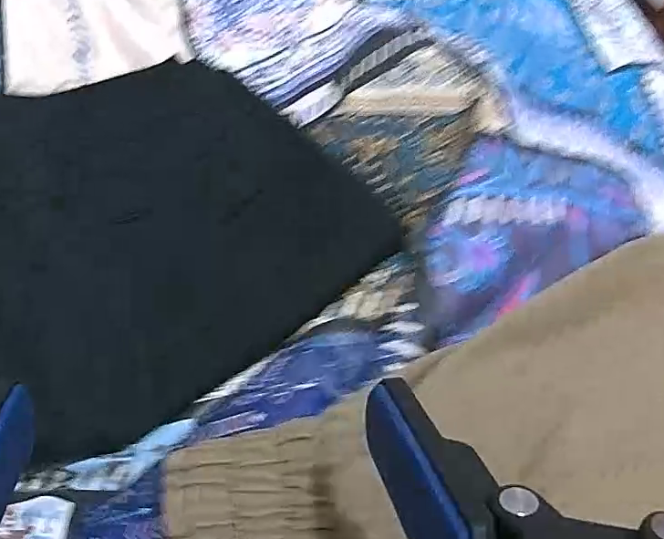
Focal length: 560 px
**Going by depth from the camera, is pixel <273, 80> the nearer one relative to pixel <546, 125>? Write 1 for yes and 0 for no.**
0

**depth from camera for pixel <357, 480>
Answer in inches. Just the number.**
6.4

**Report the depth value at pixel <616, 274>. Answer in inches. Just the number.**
9.8

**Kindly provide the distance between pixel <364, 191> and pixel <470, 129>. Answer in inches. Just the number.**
2.6

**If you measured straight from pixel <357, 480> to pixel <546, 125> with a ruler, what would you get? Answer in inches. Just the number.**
9.4

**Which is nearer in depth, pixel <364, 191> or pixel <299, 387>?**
pixel <299, 387>

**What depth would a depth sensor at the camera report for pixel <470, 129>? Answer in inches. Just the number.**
11.3

